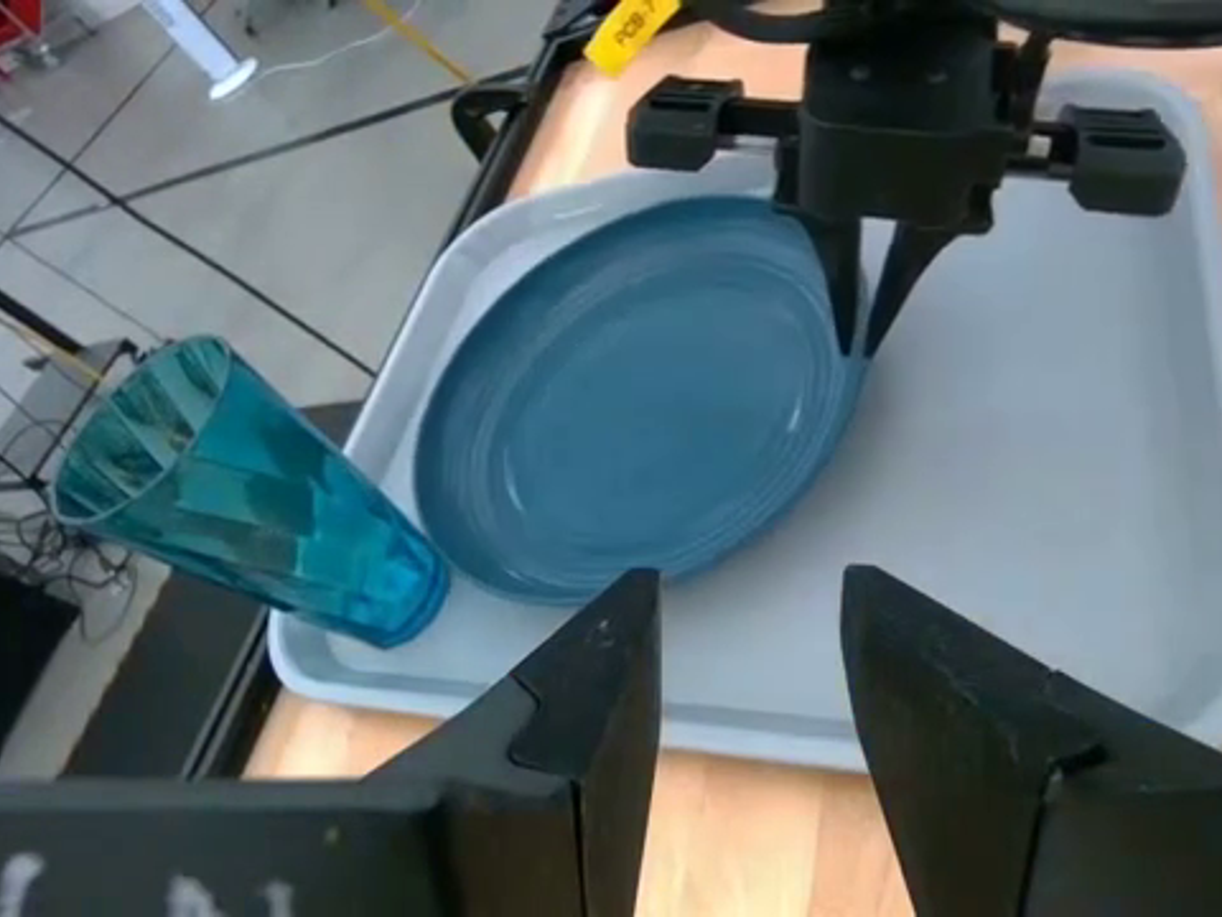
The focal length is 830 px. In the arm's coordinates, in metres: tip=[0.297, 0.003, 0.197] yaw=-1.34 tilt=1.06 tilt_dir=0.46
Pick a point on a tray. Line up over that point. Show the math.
Tray: pixel (1042, 482)
Spot straight below the gripper: (961, 904)
Gap right in the image ≈ 0.063 m
Gap up in the image ≈ 0.145 m
Image right, in the arm's axes = (cos(yaw), sin(yaw)) = (cos(-1.34), sin(-1.34)) = (0.229, -0.973)
Image up, in the arm's axes = (-sin(yaw), cos(yaw)) = (0.973, 0.229)
Move = gap right · image right + gap up · image up = 0.063 · (0.229, -0.973) + 0.145 · (0.973, 0.229) = (0.156, -0.028) m
Target = tip + move = (0.297, 0.003) + (0.156, -0.028) = (0.453, -0.025) m
Distance to move = √(0.156² + (-0.028)²) = 0.158 m
Lined up already (within 0.02 m)? 0.158 ≥ 0.02, so no
